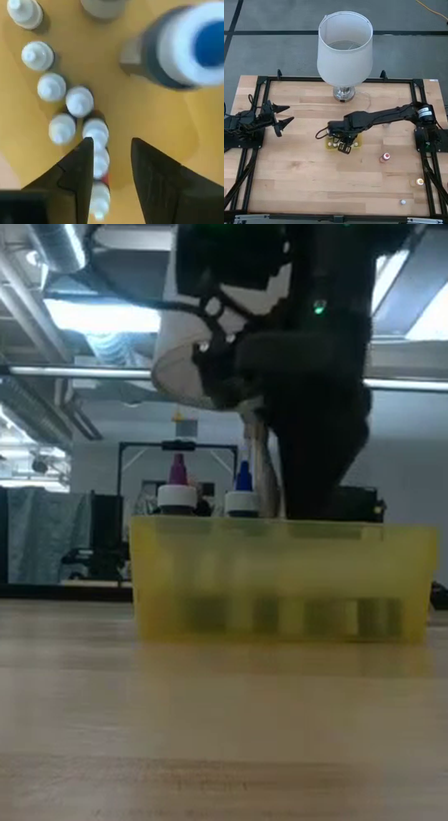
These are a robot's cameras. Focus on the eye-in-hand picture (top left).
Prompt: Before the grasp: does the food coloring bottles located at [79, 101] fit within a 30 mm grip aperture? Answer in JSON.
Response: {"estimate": true}

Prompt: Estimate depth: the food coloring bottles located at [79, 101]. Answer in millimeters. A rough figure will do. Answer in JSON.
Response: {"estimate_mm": 133}

